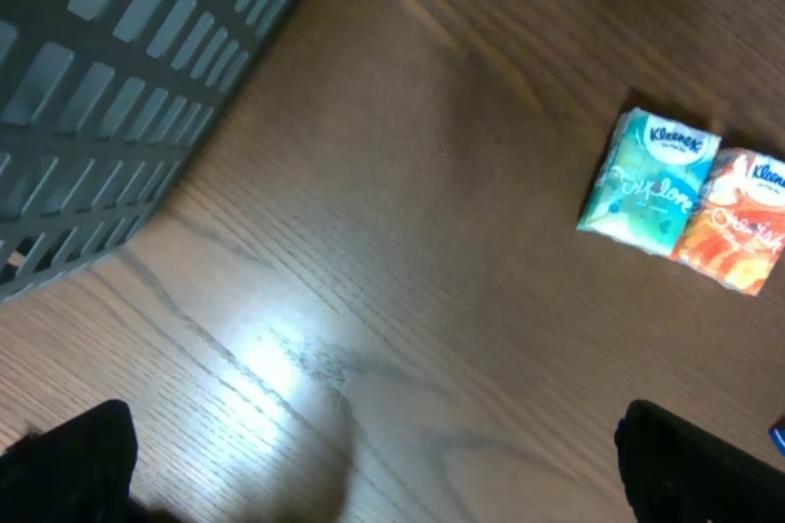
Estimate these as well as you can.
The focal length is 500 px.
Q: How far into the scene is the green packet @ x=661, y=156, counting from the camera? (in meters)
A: approximately 0.281 meters
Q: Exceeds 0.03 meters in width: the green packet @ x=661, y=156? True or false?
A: true
